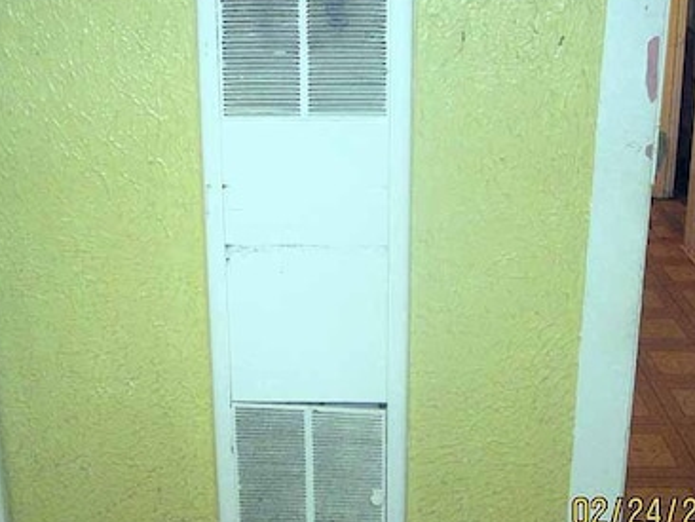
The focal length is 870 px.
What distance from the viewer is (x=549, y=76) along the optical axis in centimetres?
158

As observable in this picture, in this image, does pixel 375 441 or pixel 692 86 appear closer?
pixel 375 441

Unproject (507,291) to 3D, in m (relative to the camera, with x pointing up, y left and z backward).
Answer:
(-0.06, -0.31, -1.72)

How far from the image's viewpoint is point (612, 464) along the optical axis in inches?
72.4

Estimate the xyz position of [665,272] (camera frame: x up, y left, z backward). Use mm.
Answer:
(-46, -1411, -3921)

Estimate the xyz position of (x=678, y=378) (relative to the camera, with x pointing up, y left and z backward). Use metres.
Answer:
(-0.39, -1.12, -3.02)

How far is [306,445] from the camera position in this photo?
71.0 inches

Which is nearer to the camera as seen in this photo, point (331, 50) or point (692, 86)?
point (331, 50)

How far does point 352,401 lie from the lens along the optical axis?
1.77 m

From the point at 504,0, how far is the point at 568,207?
41 cm

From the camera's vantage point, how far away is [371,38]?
1.50 metres

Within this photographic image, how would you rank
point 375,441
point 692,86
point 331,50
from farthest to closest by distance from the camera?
point 692,86 > point 375,441 > point 331,50

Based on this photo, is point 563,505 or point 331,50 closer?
point 331,50

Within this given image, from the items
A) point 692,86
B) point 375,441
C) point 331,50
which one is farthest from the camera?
point 692,86

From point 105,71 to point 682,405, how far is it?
7.04ft

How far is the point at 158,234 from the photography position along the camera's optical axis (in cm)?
170

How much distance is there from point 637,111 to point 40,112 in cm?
111

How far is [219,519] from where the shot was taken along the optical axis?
1.90m

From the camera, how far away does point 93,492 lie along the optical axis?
1911mm

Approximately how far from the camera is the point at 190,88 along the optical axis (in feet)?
5.26

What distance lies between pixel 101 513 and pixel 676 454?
1.64m

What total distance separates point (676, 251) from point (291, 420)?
2.95 metres

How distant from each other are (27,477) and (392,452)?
2.56 feet
